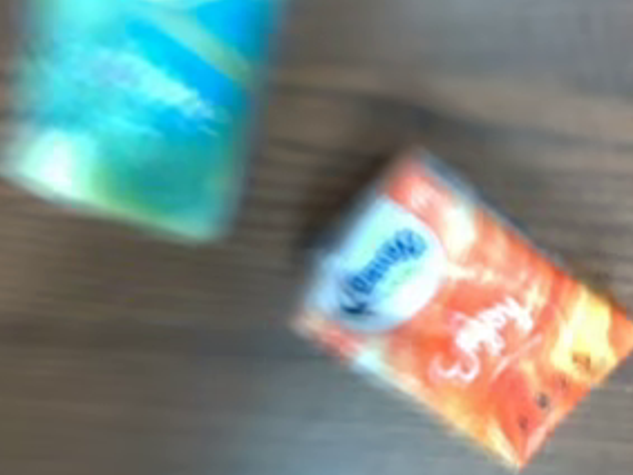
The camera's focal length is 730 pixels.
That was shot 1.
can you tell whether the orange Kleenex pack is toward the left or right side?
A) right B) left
A
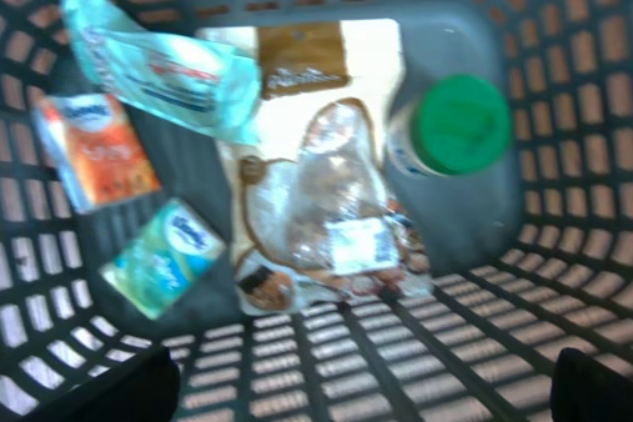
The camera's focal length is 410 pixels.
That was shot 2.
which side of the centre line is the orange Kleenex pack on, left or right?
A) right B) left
B
